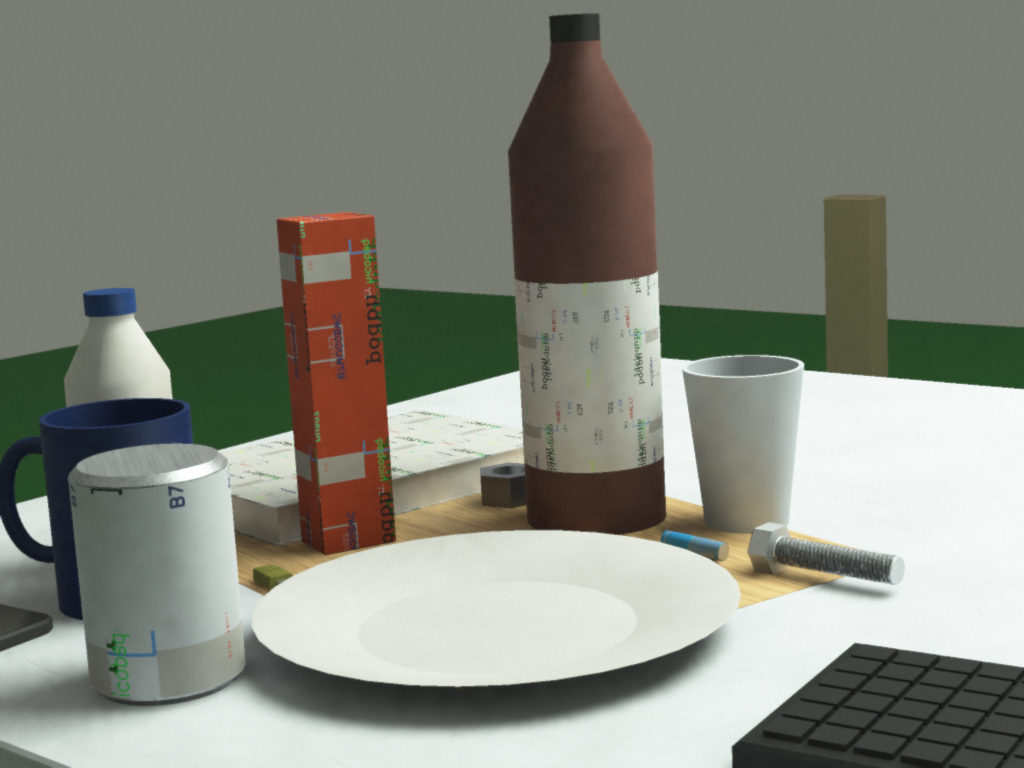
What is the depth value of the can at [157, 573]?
About 765 mm
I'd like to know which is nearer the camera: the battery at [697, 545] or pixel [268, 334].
The battery at [697, 545]
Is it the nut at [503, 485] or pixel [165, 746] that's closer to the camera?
Pixel [165, 746]
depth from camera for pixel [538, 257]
About 997 mm
